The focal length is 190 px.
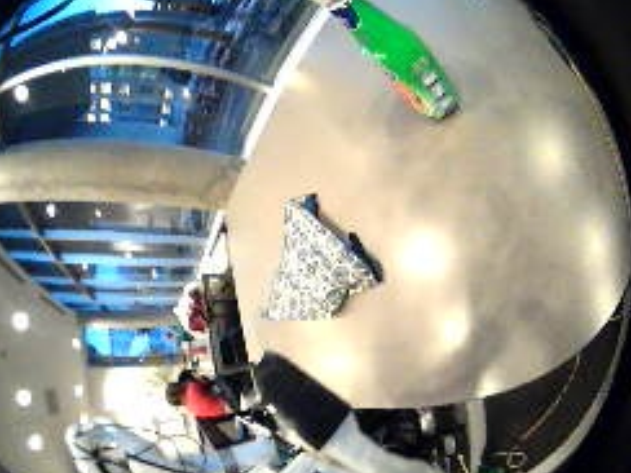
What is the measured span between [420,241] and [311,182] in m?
0.295

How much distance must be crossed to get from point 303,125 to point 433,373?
24.68 inches

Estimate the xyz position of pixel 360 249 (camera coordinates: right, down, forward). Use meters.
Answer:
(0.081, 0.022, 0.349)

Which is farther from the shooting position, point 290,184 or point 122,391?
point 122,391

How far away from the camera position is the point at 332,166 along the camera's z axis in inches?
16.82

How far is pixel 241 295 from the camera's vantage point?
0.777 m

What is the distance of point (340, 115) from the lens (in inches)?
16.50

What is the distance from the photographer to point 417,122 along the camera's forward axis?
28.1 centimetres

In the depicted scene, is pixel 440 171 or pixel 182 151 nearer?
pixel 440 171

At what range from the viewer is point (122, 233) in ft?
7.219

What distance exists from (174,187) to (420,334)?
1827 mm

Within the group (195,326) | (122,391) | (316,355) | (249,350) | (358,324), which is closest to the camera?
(358,324)

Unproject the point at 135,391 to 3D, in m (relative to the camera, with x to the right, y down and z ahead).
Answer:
(-4.844, 4.365, 2.894)

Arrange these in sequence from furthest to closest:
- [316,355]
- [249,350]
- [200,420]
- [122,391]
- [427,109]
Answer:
[122,391] > [200,420] > [249,350] > [316,355] > [427,109]

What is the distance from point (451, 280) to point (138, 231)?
3.691 m

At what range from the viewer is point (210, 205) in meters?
1.706

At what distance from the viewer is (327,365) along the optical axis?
372mm

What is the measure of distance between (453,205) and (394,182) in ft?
0.340

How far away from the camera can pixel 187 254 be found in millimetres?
3441

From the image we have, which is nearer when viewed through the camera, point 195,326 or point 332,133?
point 332,133

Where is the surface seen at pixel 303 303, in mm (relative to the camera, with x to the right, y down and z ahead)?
(-22, 147, 414)

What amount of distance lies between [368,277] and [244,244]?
618mm

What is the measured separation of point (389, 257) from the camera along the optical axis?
31.0 cm
